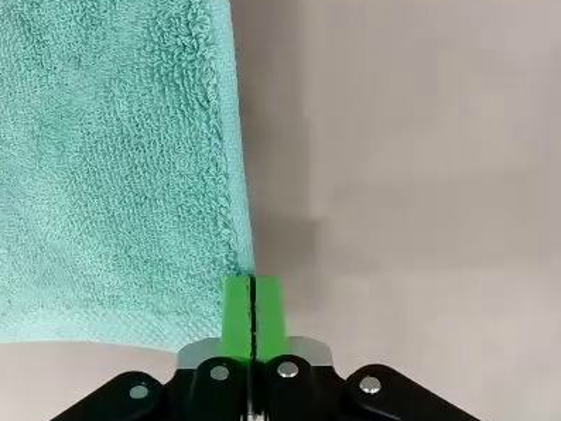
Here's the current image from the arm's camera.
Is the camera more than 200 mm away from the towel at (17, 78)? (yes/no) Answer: no
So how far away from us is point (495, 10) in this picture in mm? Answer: roughly 144 mm
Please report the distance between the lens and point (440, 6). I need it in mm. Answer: roughly 144 mm
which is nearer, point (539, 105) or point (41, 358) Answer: point (539, 105)
